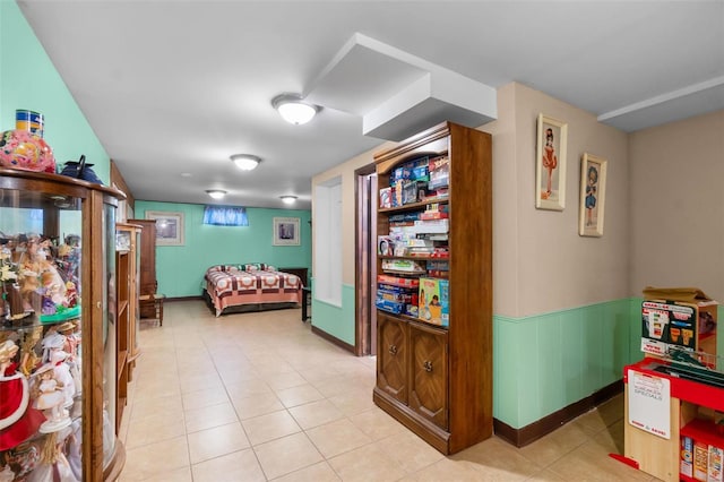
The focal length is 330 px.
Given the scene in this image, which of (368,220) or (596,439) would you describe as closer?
(596,439)

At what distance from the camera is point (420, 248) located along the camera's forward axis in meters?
2.52

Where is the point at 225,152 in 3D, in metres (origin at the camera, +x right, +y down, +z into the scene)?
(-1.65, -1.08, 4.02)

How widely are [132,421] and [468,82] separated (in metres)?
3.61

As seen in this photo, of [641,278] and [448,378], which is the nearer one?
[448,378]

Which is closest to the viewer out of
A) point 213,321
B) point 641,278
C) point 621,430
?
point 621,430

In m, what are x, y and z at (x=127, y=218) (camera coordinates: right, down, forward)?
(-4.14, -0.39, 5.85)

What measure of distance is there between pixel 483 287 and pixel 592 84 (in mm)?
1615

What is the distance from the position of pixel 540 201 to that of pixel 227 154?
351cm

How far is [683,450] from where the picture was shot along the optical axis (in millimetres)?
1940

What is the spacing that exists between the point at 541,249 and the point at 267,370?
3054 millimetres

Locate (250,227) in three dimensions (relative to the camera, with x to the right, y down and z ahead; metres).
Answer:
(-3.13, -0.37, 9.33)

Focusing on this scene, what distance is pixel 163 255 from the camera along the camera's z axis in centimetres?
821

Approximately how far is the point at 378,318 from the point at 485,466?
130cm

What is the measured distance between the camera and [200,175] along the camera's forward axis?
5.34 metres

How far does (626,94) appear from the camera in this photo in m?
2.47

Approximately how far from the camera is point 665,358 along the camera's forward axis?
224 centimetres

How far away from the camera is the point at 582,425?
2557 mm

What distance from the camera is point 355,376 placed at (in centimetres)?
359

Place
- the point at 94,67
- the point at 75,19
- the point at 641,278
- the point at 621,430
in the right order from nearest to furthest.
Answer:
the point at 75,19, the point at 94,67, the point at 621,430, the point at 641,278

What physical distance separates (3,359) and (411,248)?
2.21 meters

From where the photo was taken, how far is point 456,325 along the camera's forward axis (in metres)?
2.23

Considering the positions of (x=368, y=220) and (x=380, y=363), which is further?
(x=368, y=220)
